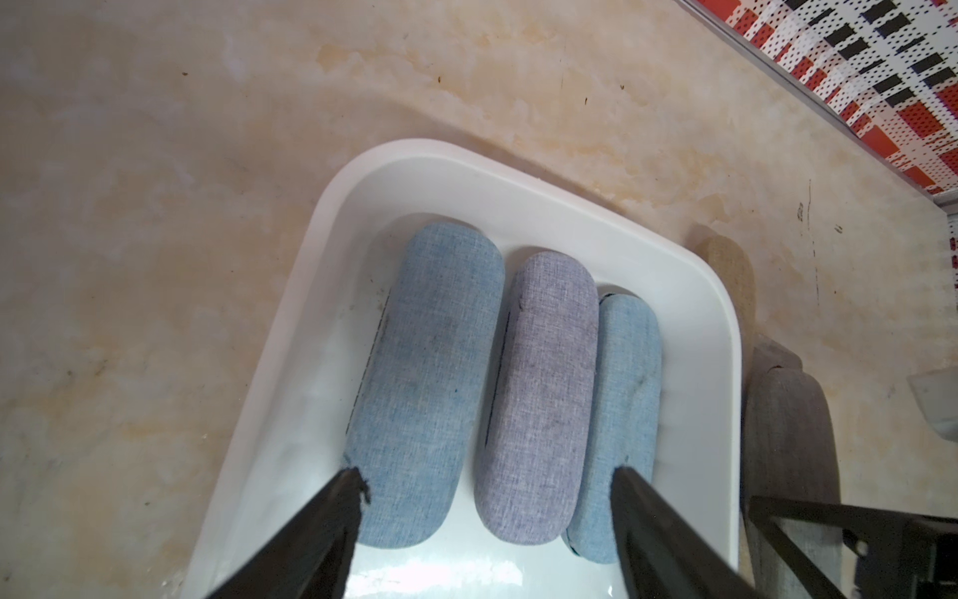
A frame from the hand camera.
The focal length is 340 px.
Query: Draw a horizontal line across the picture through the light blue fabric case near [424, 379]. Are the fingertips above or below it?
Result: In the picture, the fingertips are below the light blue fabric case near [424, 379].
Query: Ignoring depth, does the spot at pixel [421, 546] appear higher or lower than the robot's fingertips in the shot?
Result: The spot at pixel [421, 546] is lower in the shot.
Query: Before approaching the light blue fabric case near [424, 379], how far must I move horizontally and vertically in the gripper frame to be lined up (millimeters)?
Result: To center the light blue fabric case near [424, 379] on the tool axis, the gripper moves 29 mm left and 22 mm down.
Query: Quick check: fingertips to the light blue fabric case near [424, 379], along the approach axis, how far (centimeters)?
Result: The light blue fabric case near [424, 379]: 6.9 cm.
